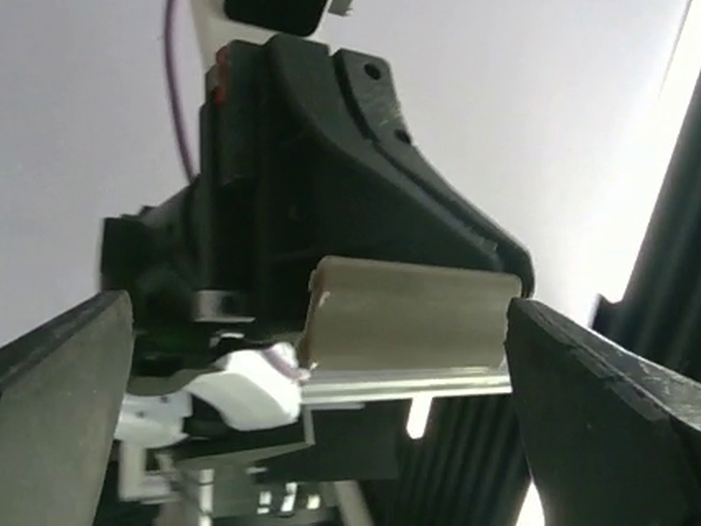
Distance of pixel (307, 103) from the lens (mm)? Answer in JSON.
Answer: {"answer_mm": 220}
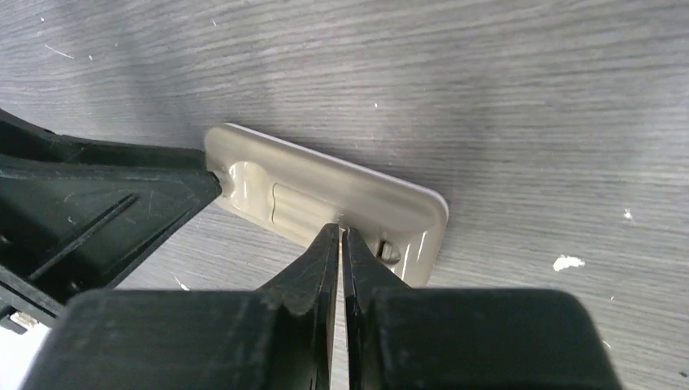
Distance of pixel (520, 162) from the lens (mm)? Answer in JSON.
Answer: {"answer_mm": 129}
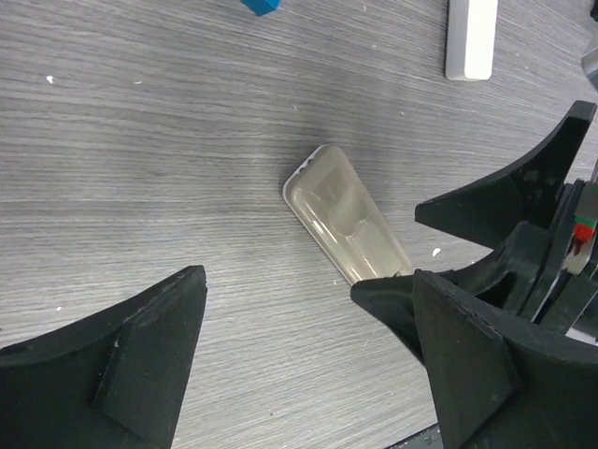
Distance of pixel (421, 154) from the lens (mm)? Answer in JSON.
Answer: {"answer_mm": 325}
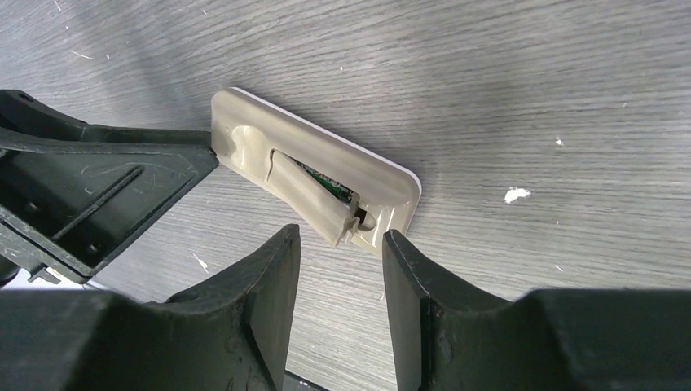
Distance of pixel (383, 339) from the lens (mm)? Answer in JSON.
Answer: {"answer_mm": 231}
